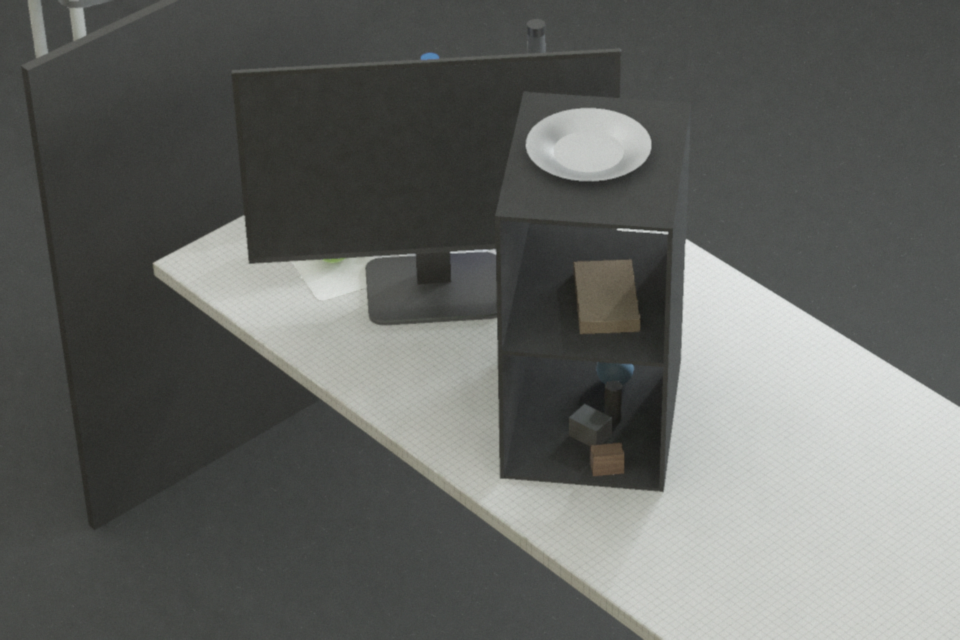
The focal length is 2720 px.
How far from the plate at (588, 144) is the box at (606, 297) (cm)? 23 cm
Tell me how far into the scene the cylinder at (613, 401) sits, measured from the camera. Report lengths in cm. 410 cm
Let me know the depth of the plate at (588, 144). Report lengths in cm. 387 cm
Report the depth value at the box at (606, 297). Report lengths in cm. 395 cm
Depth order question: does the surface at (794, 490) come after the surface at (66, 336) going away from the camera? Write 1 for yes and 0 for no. 0
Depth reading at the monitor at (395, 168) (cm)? 424 cm
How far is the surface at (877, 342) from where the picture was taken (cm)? 554 cm
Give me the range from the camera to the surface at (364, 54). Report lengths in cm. 640 cm
